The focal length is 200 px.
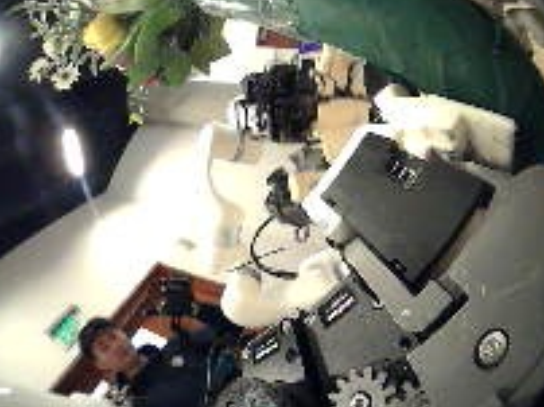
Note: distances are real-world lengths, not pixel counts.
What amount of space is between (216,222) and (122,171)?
10.100 ft

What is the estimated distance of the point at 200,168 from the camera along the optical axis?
0.391 metres

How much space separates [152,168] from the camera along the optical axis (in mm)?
2587

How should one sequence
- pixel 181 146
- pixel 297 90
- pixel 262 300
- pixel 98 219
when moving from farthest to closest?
pixel 181 146
pixel 98 219
pixel 262 300
pixel 297 90

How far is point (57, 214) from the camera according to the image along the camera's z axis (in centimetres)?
179.2

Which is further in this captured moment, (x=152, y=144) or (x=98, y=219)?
(x=152, y=144)

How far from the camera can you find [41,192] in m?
1.496

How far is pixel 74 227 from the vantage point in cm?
171.8

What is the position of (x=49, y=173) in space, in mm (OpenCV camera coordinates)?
(-2729, -329, 1566)

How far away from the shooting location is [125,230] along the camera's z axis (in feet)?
6.229

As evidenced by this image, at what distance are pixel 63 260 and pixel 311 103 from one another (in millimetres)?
2460

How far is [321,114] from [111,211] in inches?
109.60

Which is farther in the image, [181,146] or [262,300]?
[181,146]

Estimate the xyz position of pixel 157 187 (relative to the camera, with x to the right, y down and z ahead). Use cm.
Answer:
(-149.0, -20.1, 240.0)

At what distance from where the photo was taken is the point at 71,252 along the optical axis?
144.4 centimetres

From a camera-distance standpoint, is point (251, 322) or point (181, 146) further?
point (181, 146)

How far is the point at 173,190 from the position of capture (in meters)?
2.367

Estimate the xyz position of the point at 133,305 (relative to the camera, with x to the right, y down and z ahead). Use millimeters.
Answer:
(-1054, 849, 1285)

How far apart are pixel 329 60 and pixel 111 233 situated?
251.1 cm

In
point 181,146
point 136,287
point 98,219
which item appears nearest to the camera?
point 136,287

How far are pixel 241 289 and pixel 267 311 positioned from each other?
0.273 feet

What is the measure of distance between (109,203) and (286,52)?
3833 millimetres

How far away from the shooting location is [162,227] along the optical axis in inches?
79.57
